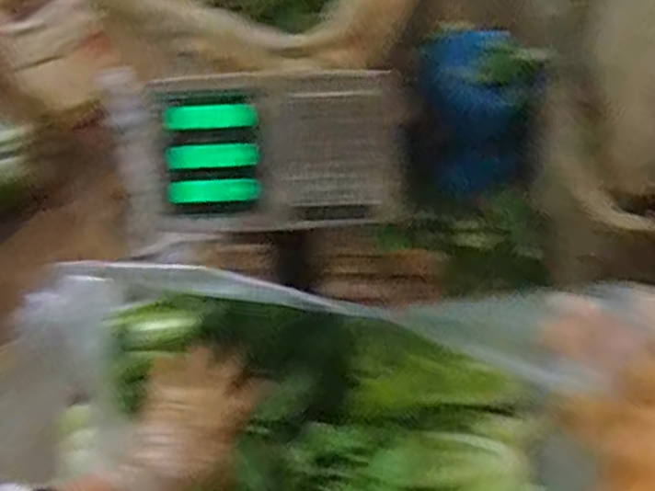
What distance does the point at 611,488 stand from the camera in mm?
250

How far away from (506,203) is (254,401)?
1043mm

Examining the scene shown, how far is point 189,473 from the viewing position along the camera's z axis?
19.84 inches

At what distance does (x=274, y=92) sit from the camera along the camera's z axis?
2.069 feet

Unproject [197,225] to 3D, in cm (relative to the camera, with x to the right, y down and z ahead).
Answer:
(-13.0, -2.0, 65.6)

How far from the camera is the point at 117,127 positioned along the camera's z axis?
1.467 meters

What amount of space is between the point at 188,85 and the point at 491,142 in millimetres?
988

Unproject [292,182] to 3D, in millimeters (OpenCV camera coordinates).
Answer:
(-33, -60, 620)

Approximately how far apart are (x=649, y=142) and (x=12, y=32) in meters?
1.286

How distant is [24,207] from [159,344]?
1147 mm

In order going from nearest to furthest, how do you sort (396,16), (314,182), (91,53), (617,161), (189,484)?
(189,484) → (314,182) → (617,161) → (396,16) → (91,53)

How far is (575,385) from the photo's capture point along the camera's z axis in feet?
0.891

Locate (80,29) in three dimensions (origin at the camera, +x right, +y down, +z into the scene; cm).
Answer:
(-56.6, -49.5, 150.4)

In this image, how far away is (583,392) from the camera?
0.269m

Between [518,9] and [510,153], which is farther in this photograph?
[518,9]

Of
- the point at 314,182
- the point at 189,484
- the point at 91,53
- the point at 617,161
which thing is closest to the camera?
the point at 189,484

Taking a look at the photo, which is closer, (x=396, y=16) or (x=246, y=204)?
(x=246, y=204)

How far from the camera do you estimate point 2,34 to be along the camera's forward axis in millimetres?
1429

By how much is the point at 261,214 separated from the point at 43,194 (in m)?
1.116

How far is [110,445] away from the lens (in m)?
0.529

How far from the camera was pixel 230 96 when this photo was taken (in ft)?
2.021

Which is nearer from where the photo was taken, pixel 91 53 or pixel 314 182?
pixel 314 182

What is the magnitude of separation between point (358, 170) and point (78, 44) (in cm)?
119.5
